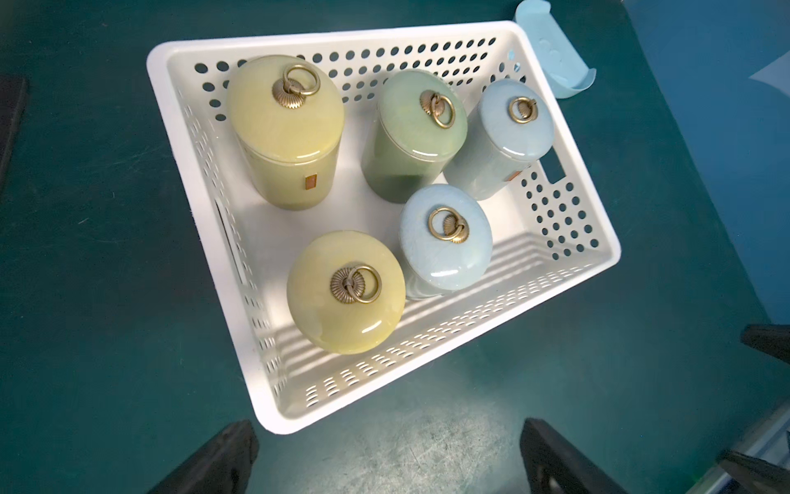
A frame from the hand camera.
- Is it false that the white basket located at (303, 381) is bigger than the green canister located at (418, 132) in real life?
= no
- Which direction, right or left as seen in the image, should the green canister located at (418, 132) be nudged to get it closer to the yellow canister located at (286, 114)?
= left
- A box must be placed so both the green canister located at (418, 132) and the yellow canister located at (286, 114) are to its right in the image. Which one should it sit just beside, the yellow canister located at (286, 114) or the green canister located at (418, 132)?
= the yellow canister
